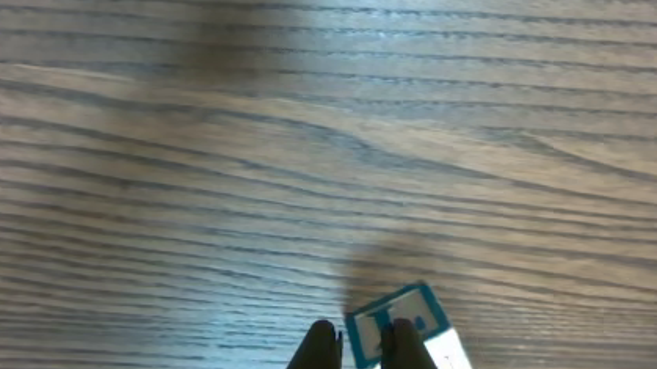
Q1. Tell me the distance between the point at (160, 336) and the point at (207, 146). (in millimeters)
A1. Best guess: 63 millimeters.

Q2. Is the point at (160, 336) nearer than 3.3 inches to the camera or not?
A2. No.

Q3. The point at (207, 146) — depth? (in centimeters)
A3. It's 14.9 centimeters away.

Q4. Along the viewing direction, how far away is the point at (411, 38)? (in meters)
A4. 0.146 meters from the camera.

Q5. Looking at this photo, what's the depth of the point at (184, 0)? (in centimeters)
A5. Around 13.7 centimeters.

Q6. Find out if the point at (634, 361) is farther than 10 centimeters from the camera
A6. Yes.

